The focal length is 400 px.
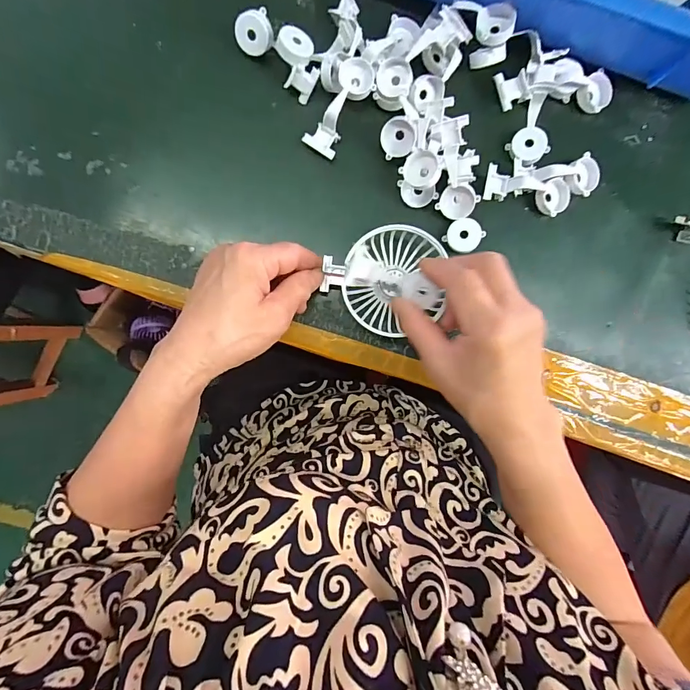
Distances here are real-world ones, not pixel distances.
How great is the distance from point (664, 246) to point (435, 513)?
309 millimetres

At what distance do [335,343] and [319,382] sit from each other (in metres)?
0.12

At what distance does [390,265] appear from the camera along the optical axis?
347 millimetres

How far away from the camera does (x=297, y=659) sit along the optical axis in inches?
6.29

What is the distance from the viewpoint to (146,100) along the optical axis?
33.5cm

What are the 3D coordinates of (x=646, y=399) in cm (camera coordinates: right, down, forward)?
(27.1, 4.9, 36.3)

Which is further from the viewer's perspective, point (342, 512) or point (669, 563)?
point (669, 563)

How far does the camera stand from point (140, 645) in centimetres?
16.3

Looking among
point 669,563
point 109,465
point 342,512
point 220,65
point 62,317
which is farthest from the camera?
point 62,317

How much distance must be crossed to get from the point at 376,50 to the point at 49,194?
29.4cm

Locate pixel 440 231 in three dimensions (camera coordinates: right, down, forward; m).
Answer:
(0.083, -0.098, 0.348)

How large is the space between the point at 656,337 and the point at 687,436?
0.10 m

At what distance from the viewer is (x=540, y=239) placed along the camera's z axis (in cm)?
36.4

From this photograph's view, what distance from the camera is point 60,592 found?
223 mm

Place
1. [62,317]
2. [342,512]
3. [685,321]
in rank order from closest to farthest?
[342,512], [685,321], [62,317]

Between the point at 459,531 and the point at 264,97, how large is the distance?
0.37 meters

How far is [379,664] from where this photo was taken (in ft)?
0.54

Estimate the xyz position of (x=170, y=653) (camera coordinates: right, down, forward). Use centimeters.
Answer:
(-6.9, 12.3, 16.1)

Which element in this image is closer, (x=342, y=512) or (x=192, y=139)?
(x=342, y=512)

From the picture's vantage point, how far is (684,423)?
1.207ft

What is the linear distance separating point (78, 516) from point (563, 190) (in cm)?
45.2

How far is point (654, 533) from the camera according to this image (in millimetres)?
579

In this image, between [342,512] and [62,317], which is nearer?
[342,512]
